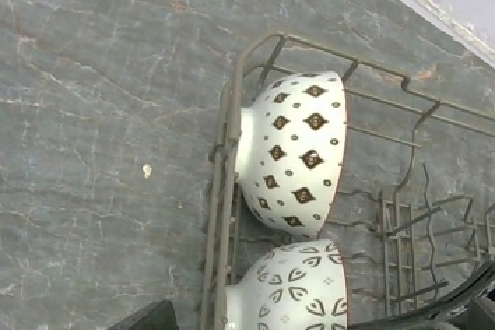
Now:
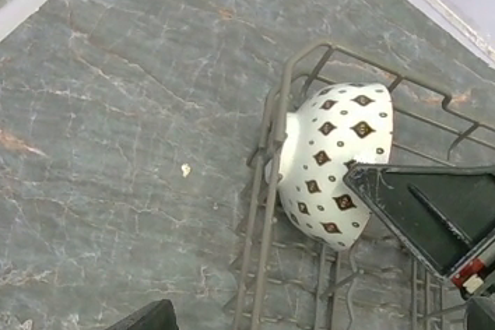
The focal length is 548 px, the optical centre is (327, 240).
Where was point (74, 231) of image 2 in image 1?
[37, 242]
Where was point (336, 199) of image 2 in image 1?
[295, 193]
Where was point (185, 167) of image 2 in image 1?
[146, 167]
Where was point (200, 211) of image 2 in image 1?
[164, 212]
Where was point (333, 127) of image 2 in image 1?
[286, 121]
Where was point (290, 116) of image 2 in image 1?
[244, 112]
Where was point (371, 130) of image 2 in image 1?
[324, 122]
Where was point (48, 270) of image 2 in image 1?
[13, 283]
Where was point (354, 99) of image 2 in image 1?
[306, 91]
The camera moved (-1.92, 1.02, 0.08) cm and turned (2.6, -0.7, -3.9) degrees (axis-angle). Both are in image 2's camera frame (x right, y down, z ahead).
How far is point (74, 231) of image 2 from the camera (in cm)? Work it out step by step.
Match in image 1: (37, 242)
Lens distortion: small
Corrected for the turn = (37, 242) rotated by (-2.6, 0.7, 3.9) degrees = (45, 247)
Parallax in x = 45 - 74 = -29 px
Pixels from centre = 45 - 327 = -282 px
Depth = (focal length * move right - pixels from centre * move ahead) / parallax = (548 * (-1.92) - (-282) * 0.08) / (-29) = (-1052.16 - (-22.56)) / (-29) = -1029.6 / (-29) = 35.5 cm
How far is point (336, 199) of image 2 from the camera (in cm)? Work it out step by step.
Match in image 1: (295, 193)
Lens distortion: small
Corrected for the turn = (295, 193) rotated by (-2.6, 0.7, 3.9) degrees = (304, 216)
Parallax in x = 304 - 336 = -32 px
Pixels from centre = 304 - 327 = -23 px
Depth = (focal length * move right - pixels from centre * move ahead) / parallax = (548 * (-1.92) - (-23) * 0.08) / (-32) = (-1052.16 - (-1.84)) / (-32) = -1050.32 / (-32) = 32.8 cm
